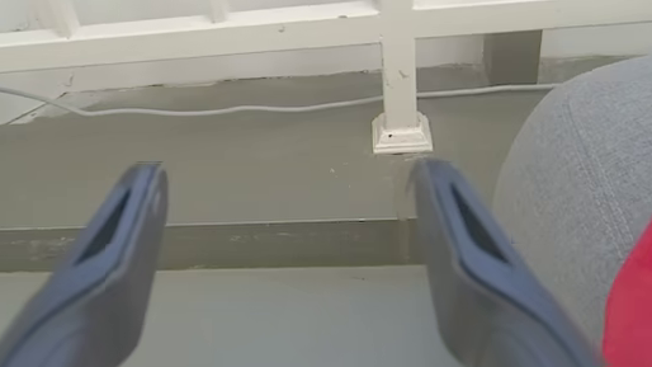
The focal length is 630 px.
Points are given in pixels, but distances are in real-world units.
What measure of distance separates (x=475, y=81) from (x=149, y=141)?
479 mm

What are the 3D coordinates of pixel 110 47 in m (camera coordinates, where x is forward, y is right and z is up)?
(0.720, -0.260, 0.164)

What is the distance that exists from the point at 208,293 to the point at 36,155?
1.160ft

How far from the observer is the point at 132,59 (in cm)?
72.6

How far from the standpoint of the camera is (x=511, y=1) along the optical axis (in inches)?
26.43

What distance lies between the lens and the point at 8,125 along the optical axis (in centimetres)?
93.9

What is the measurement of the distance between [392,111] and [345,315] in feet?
0.824

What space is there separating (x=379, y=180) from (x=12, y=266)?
1.577 feet

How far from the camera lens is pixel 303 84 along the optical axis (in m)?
0.943

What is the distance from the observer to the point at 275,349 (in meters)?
0.661

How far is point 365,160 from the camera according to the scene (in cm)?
77.7

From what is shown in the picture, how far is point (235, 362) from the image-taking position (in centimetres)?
65.5

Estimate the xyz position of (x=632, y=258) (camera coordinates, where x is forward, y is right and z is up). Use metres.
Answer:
(0.276, 0.129, -0.031)

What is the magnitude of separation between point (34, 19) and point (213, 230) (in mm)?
537

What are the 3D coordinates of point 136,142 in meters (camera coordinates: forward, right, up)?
(0.861, -0.270, 0.057)

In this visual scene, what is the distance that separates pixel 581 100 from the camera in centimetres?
40.3

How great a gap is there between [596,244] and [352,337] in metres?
0.379

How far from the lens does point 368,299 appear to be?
27.68 inches
